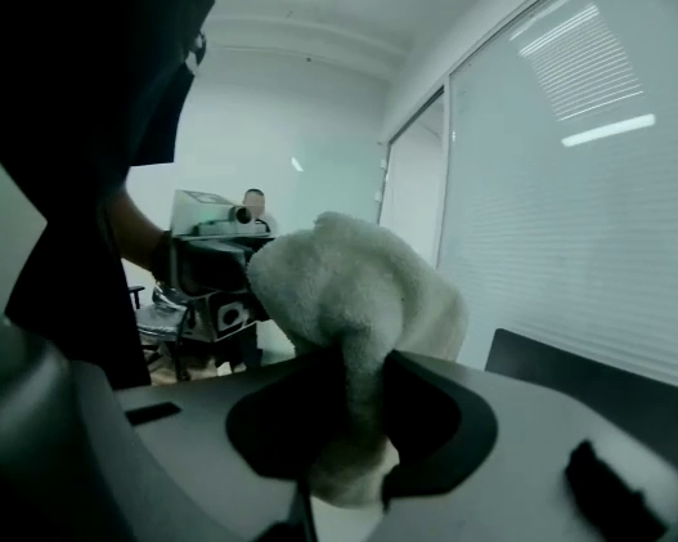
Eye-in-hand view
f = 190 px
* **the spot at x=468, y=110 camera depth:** 60 centimeters.
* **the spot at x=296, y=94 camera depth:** 142 centimeters.
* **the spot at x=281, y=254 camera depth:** 10 centimeters.
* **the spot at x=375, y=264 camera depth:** 10 centimeters.
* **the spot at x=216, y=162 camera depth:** 146 centimeters.
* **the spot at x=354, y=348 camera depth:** 9 centimeters.
